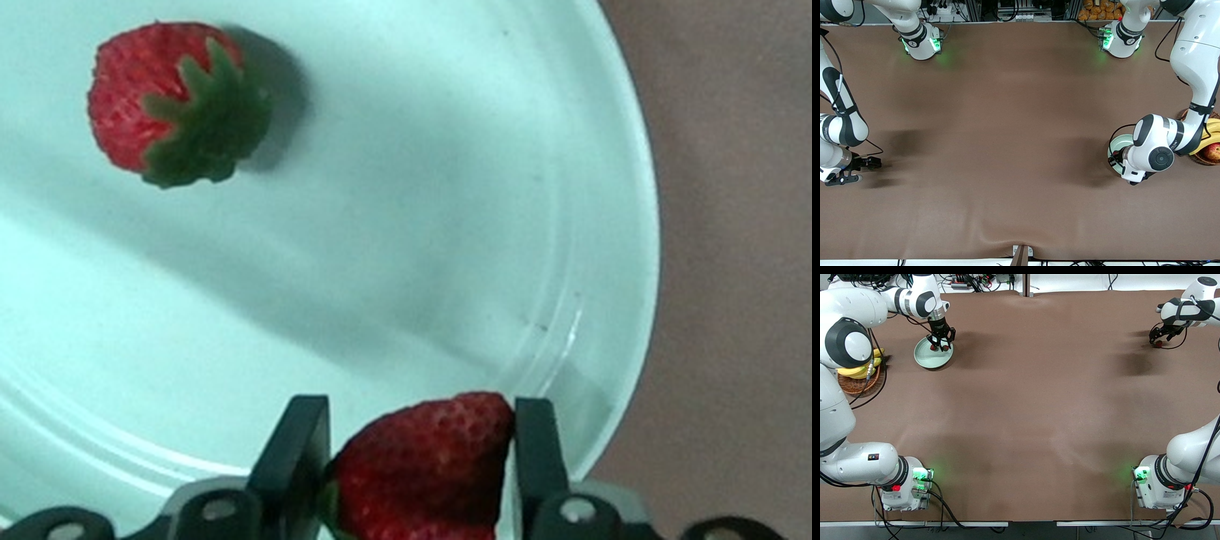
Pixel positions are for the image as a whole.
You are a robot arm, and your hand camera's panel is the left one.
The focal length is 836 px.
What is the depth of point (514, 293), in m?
0.173
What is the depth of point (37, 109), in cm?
18.3
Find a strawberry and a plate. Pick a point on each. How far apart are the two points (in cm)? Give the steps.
Strawberry: at (419, 489), depth ≈ 13.7 cm
Plate: at (486, 45), depth ≈ 15.4 cm
Gap across the image ≈ 7.7 cm
Depth gap = 15.4 - 13.7 = 1.7 cm
Total distance = √(gap across the image² + depth gap²) = √(7.7² + 1.7²) = 7.9 cm
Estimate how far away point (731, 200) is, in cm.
16.4
